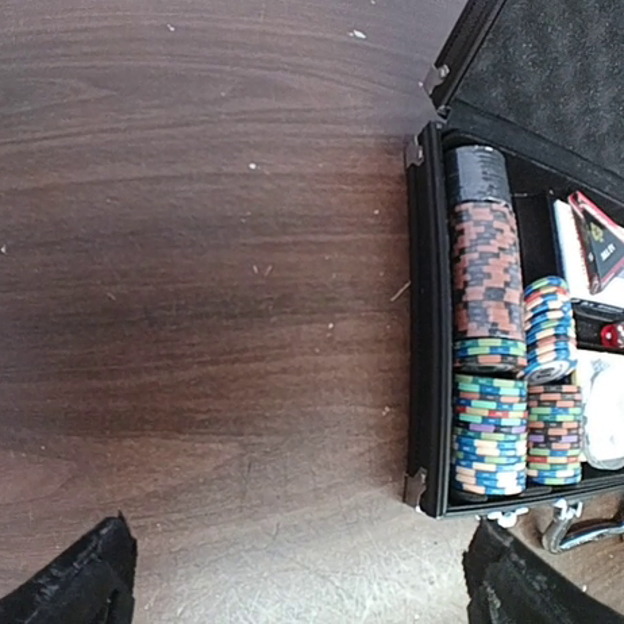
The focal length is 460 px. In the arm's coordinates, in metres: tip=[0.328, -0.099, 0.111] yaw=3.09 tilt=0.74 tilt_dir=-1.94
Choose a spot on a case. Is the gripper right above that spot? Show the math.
Case: pixel (578, 76)
Where the gripper would land: (234, 494)
Gap right in the image ≈ 0.176 m
Gap up in the image ≈ 0.219 m
Image right, in the arm's axes = (cos(yaw), sin(yaw)) = (cos(3.09), sin(3.09)) = (-0.999, 0.052)
Image up, in the arm's axes = (-sin(yaw), cos(yaw)) = (-0.052, -0.999)
Move = gap right × image right + gap up × image up = 0.176 × (-0.999, 0.052) + 0.219 × (-0.052, -0.999) = (-0.187, -0.210) m
New position = tip + move = (0.328, -0.099) + (-0.187, -0.210) = (0.141, -0.309) m
Distance to move = √((-0.187)² + (-0.210)²) = 0.281 m
Lined up (within 0.02 m)? 0.281 ≥ 0.02, so no
